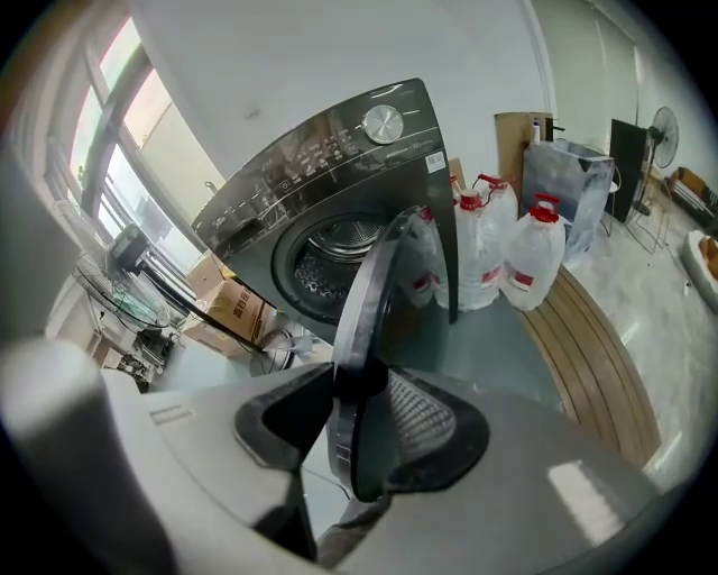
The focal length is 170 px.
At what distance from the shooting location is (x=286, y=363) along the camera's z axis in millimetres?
965

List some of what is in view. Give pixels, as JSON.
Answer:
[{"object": "water jugs", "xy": [511, 253]}]

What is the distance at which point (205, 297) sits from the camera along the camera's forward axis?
1097 mm

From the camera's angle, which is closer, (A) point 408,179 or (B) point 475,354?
(A) point 408,179

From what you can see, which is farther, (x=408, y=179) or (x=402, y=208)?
(x=402, y=208)

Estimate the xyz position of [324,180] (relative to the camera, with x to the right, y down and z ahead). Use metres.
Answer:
(-0.066, -0.190, 0.277)

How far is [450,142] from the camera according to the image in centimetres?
75.1

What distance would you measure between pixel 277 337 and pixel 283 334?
0.052 meters

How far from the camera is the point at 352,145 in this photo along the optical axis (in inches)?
9.43

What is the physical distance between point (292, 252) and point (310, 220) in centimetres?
10.3

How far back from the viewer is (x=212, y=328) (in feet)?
3.078

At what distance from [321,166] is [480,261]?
0.546 m

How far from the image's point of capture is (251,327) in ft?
3.985

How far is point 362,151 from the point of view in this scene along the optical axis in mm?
248

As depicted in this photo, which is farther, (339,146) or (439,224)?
(439,224)

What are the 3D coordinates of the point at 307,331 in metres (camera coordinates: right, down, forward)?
(-0.344, 0.311, 1.050)

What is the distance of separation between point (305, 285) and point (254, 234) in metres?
0.267

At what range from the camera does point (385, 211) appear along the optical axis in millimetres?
335
